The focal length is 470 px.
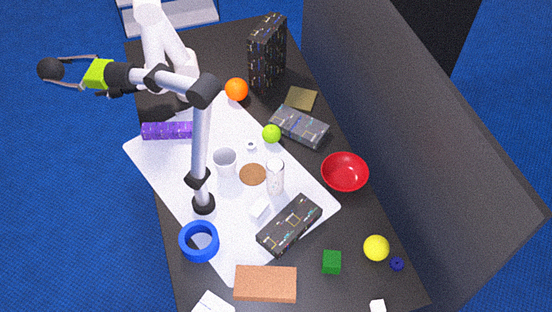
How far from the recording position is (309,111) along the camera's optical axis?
1.604 meters

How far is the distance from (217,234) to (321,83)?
0.952 metres

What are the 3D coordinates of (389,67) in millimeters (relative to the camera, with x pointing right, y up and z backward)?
(329, 258, -1361)

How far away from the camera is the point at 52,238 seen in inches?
87.52

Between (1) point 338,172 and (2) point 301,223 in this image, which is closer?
(2) point 301,223

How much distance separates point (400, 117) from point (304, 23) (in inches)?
32.37

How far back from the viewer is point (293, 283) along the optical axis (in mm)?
1216

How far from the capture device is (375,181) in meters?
1.679

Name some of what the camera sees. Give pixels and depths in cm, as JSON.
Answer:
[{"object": "ball", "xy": [50, 69], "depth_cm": 120.2}, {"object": "tile", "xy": [301, 99], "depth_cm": 163.4}, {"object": "box", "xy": [267, 52], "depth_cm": 152.1}]

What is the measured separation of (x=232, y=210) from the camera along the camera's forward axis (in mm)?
1380

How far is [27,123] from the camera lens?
8.672ft

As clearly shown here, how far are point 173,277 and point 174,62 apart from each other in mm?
679

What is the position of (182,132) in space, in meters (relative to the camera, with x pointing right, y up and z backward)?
(-0.300, 0.076, -1.509)

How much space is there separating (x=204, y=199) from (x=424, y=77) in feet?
2.221

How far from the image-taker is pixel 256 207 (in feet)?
4.463

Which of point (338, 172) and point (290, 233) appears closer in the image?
point (290, 233)

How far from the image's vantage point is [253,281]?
1.218 meters

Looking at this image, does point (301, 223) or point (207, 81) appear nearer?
point (207, 81)
